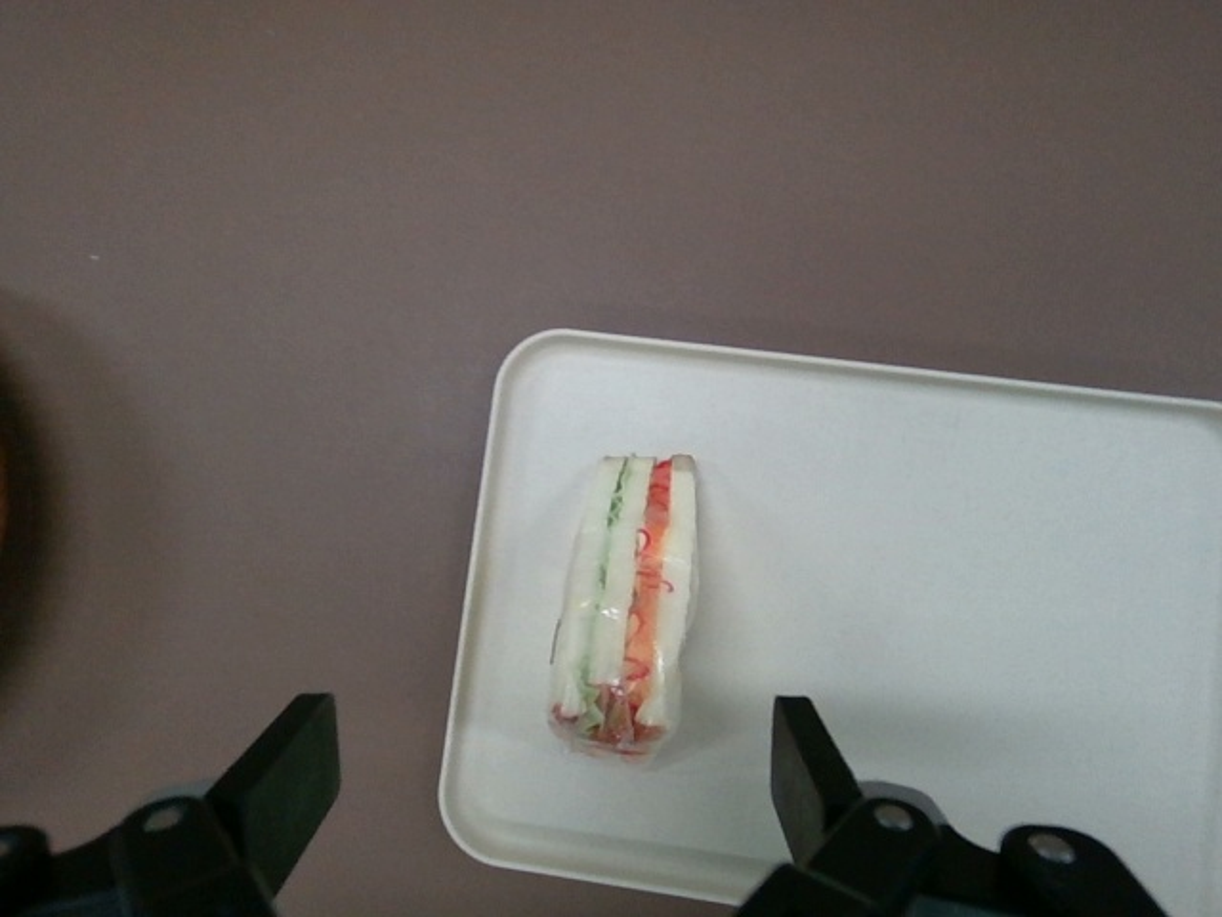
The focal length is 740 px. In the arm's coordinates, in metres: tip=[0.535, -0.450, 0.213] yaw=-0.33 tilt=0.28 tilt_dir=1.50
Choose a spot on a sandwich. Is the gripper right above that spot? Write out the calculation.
Sandwich: at (627, 606)
Where the gripper would land: (611, 630)
Gap right in the image ~ 0.006 m
Gap up in the image ~ 0.010 m
Image right, in the arm's axes = (cos(yaw), sin(yaw)) = (cos(-0.33), sin(-0.33)) = (0.946, -0.324)
Image up, in the arm's axes = (-sin(yaw), cos(yaw)) = (0.324, 0.946)
Move = gap right * image right + gap up * image up = 0.006 * (0.946, -0.324) + 0.010 * (0.324, 0.946) = (0.009, 0.008) m
Goal = tip + move = (0.535, -0.450) + (0.009, 0.008) = (0.544, -0.442) m
Length of the move = sqrt(0.009**2 + 0.008**2) = 0.012 m
Lined up (within 0.02 m)? 0.012 < 0.02, so yes
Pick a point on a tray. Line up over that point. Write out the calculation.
Tray: at (953, 574)
Where the gripper would land: (611, 630)
Gap right in the image ~ 0.162 m
Gap up in the image ~ 0.021 m
Image right, in the arm's axes = (cos(yaw), sin(yaw)) = (cos(-0.33), sin(-0.33)) = (0.946, -0.324)
Image up, in the arm's axes = (-sin(yaw), cos(yaw)) = (0.324, 0.946)
Move = gap right * image right + gap up * image up = 0.162 * (0.946, -0.324) + 0.021 * (0.324, 0.946) = (0.160, -0.033) m
Goal = tip + move = (0.535, -0.450) + (0.160, -0.033) = (0.695, -0.483) m
Length of the move = sqrt(0.160**2 + (-0.033)**2) = 0.163 m
Lined up before moving (within 0.02 m)? 0.163 >= 0.02, so no
